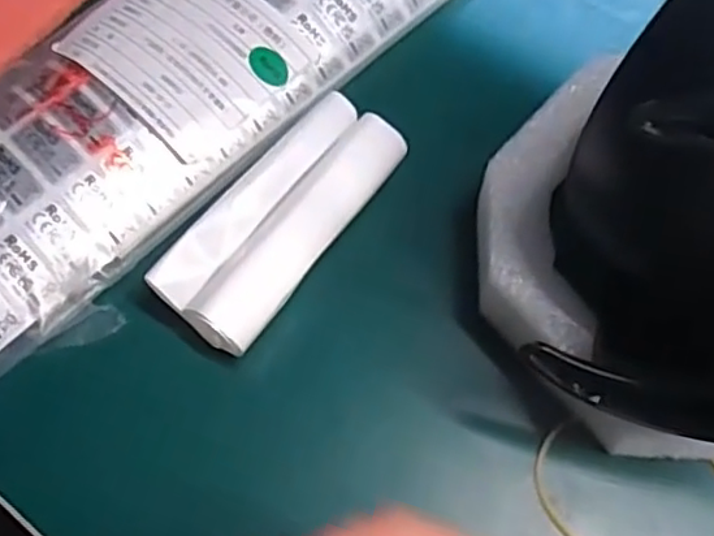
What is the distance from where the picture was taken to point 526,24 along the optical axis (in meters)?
0.365

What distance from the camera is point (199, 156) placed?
311mm

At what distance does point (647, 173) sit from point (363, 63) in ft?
0.507

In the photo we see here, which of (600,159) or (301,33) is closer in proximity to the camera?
(600,159)

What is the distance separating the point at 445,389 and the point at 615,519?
7.2cm

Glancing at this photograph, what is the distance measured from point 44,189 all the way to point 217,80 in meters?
0.082

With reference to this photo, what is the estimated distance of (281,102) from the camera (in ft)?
1.059

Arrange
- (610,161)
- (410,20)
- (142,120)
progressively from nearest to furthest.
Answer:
(610,161) < (142,120) < (410,20)

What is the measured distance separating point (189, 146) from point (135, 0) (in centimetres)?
7.7

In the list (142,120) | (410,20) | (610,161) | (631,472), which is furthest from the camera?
(410,20)

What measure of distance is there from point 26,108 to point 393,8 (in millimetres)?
164

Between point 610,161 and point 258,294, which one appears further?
point 258,294

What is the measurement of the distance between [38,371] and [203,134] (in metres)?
0.113

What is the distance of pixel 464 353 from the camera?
0.974ft

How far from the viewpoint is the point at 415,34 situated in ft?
1.160

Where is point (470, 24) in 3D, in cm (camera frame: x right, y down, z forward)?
(5.1, -11.2, 36.1)

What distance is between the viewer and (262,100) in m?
0.319

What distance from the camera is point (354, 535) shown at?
0.184 meters

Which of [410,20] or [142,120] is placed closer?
[142,120]

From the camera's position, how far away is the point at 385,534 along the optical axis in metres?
0.183

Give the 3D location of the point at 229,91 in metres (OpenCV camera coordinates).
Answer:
(-0.052, -0.072, 0.315)

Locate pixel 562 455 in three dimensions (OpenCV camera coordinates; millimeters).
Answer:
(72, 66, 279)

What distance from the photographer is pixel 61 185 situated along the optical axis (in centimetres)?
29.5
